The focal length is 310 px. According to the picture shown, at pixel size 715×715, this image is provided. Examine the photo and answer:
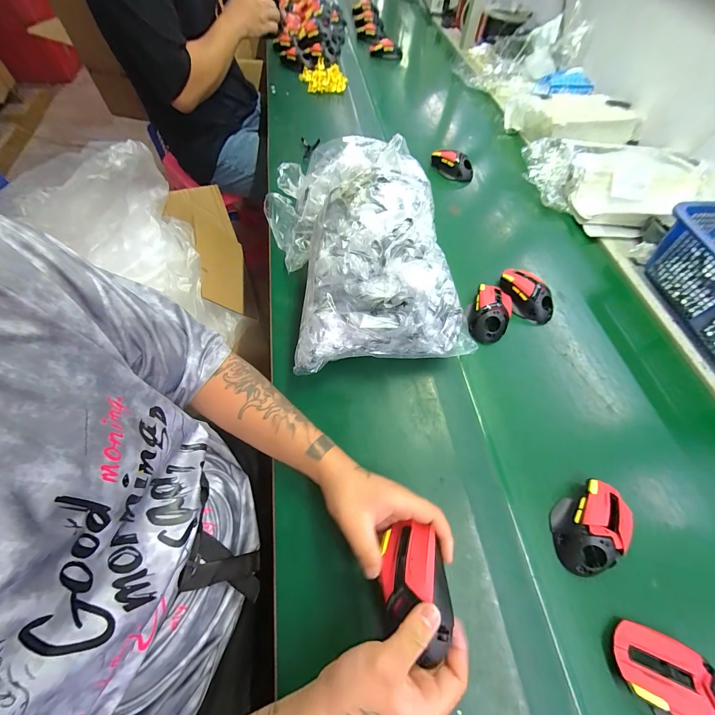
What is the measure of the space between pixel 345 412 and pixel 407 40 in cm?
146.0

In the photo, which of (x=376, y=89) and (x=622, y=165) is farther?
(x=376, y=89)

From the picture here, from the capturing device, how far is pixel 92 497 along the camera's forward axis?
23.2 cm

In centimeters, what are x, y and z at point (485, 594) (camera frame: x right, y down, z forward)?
(14.5, 27.0, 34.7)

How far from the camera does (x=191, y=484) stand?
13.50 inches

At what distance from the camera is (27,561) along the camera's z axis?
18.7 cm

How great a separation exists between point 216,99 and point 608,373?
3.686ft

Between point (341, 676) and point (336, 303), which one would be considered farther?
point (336, 303)

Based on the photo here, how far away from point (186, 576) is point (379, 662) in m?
0.228

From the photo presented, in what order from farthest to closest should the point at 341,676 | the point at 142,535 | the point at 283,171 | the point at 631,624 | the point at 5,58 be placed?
the point at 5,58 > the point at 283,171 > the point at 631,624 > the point at 142,535 > the point at 341,676

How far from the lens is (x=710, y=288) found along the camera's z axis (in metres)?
0.499

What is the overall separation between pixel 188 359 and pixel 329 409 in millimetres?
200

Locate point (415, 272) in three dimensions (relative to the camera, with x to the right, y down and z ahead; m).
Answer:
(0.079, -0.118, 0.421)

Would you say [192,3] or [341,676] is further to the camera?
[192,3]

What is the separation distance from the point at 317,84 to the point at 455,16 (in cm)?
70.4

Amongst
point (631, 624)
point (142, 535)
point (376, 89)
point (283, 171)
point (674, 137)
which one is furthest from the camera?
point (376, 89)

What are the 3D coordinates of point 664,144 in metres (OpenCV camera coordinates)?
(0.744, -0.517, 0.741)

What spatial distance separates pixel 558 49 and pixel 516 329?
3.079ft

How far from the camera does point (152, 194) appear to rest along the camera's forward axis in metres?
0.751

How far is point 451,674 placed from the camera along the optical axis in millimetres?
272

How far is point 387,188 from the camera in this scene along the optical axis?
1.445ft

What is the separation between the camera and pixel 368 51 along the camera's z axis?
104.1 centimetres

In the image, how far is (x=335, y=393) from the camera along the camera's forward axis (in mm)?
466
